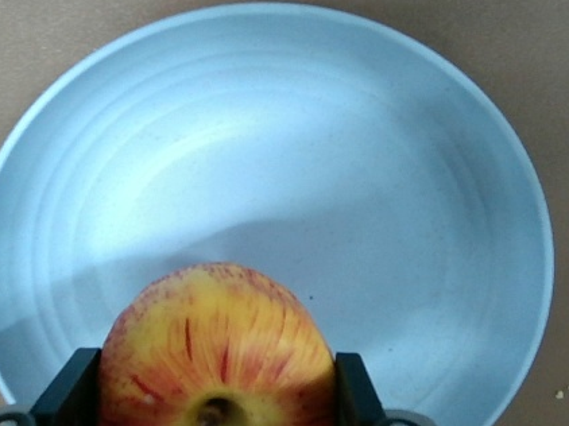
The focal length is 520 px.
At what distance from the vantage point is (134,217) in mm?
190

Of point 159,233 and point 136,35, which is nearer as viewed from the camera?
point 136,35

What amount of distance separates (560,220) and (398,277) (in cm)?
6.6

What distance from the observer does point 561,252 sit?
0.695ft

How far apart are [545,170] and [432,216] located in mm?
47

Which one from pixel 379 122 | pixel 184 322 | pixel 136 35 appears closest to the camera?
pixel 184 322

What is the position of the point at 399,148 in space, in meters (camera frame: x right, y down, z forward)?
(0.040, -0.023, 0.186)

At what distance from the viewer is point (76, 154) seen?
175 mm

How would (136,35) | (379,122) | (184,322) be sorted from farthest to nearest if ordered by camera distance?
(379,122) > (136,35) > (184,322)

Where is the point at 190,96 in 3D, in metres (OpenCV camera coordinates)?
(-0.032, -0.040, 0.174)

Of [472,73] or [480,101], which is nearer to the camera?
[480,101]

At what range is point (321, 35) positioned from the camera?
0.162 m

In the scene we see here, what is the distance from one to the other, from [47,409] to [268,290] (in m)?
0.061

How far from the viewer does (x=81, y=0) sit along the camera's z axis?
0.168m

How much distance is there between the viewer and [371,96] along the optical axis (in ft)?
0.578

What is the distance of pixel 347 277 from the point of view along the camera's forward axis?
0.204 m

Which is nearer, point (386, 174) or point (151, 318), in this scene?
point (151, 318)

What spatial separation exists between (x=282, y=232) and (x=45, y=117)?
0.091 meters

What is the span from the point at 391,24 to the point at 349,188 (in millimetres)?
58

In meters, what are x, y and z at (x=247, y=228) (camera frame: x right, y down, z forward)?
(-0.014, 0.006, 0.195)

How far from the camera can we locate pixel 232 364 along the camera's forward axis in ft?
0.422

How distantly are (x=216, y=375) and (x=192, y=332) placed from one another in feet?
0.039

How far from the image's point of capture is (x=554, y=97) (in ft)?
0.626
